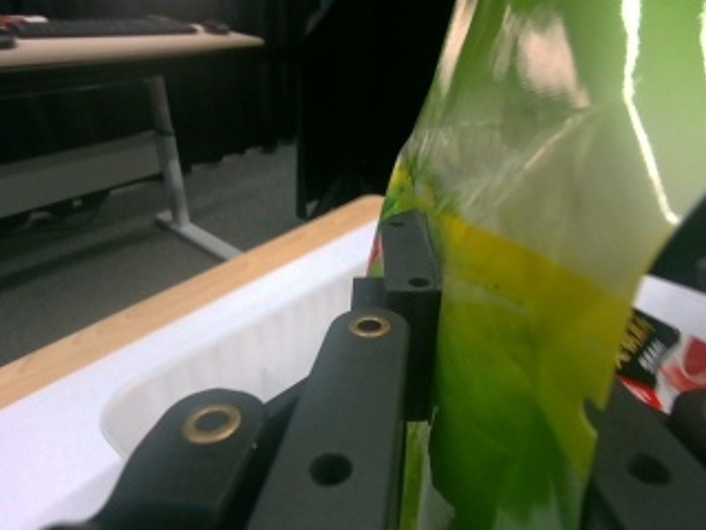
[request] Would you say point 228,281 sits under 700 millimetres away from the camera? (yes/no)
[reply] yes
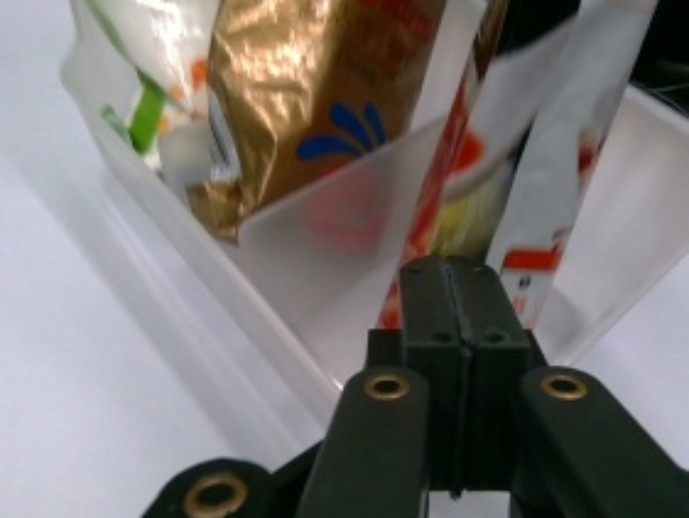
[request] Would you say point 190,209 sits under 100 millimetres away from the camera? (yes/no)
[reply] no
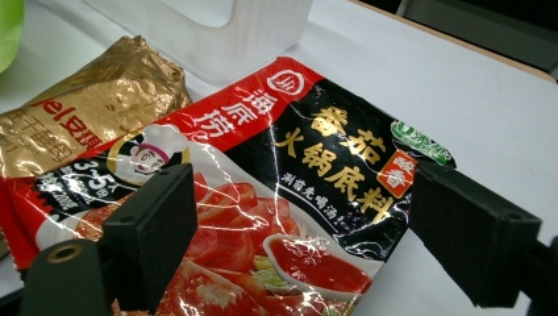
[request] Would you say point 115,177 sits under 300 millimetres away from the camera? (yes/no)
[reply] yes
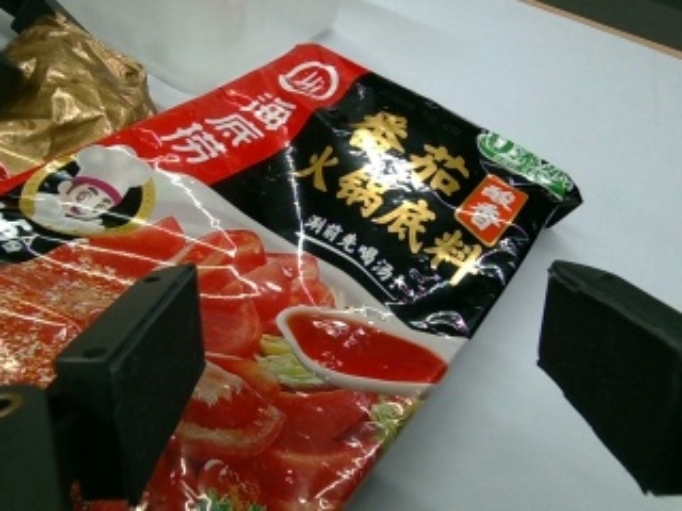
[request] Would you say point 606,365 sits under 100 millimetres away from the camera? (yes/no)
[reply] yes
